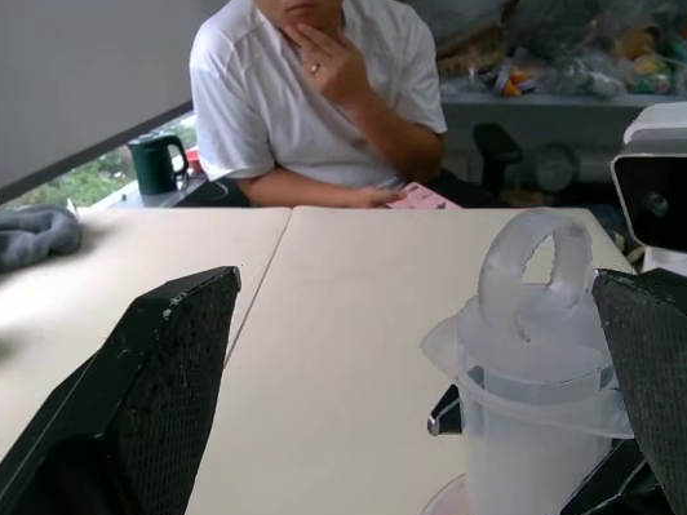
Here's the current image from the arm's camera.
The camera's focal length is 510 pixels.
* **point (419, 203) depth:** 0.822 metres
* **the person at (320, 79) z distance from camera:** 0.831 metres
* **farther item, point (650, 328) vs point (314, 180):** Point (314, 180)
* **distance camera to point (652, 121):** 0.160 metres
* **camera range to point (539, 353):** 0.119 metres
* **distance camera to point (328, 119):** 0.916 metres
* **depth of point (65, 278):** 0.537 metres
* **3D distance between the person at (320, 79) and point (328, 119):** 0.097 metres
